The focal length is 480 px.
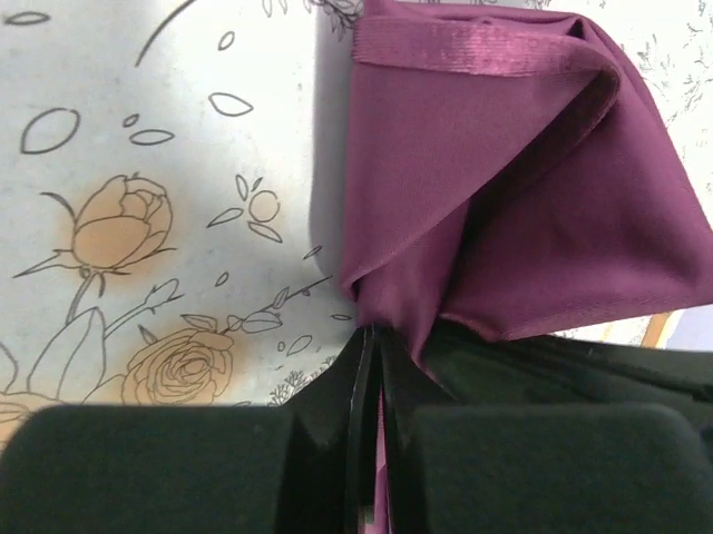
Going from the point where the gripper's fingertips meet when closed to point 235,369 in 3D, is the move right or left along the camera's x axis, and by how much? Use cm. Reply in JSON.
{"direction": "left", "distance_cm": 3.7}

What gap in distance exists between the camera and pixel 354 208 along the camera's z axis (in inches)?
4.68

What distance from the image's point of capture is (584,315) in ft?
0.403

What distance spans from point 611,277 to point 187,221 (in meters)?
0.105

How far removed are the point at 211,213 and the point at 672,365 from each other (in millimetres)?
117

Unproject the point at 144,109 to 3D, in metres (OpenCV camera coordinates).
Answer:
(-0.036, -0.027, 0.084)

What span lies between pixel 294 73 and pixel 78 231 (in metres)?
0.051

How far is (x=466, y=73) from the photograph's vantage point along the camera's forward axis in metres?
0.107

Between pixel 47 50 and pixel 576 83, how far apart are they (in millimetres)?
107

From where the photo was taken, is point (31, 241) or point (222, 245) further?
point (222, 245)

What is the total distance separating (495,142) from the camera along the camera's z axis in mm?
112

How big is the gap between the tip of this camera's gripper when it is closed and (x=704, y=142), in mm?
342

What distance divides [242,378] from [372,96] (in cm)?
7.7

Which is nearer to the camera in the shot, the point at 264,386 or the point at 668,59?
the point at 264,386

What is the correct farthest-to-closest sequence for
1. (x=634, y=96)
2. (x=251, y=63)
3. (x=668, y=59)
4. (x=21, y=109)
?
(x=668, y=59) > (x=634, y=96) > (x=251, y=63) > (x=21, y=109)

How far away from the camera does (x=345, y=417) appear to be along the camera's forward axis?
3.03 inches

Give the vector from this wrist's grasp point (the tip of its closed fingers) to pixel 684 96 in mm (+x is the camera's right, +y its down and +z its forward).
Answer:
(187, -121, 121)

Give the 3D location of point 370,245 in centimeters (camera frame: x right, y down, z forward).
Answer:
(0.4, -0.5, 12.0)

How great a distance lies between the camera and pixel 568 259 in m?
0.130

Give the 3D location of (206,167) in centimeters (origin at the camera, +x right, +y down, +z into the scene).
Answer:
(-2.9, -2.0, 9.6)

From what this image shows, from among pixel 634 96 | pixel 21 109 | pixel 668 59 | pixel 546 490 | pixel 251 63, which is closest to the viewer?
pixel 546 490

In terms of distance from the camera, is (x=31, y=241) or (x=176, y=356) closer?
(x=31, y=241)

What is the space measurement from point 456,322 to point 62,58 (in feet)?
0.371

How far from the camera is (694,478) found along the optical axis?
2.9 centimetres

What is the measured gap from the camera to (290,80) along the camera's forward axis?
10.0 centimetres

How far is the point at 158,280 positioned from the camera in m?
0.099

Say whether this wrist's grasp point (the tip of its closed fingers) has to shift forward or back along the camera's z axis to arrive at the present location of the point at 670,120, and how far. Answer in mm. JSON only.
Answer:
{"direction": "forward", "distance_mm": 123}
